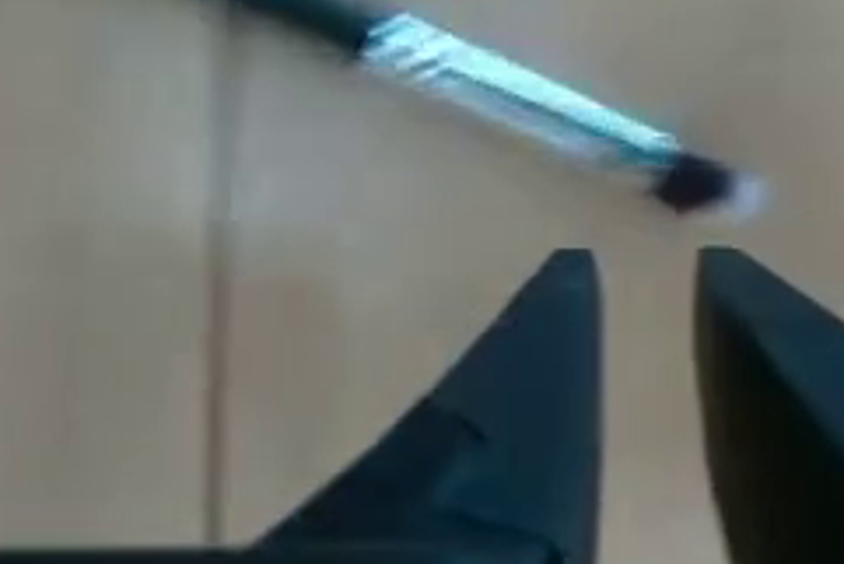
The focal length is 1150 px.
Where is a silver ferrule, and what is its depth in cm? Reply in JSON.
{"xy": [411, 54], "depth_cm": 16.1}
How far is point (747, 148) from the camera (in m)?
0.164
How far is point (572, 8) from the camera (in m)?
0.163
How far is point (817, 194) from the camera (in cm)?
16.5
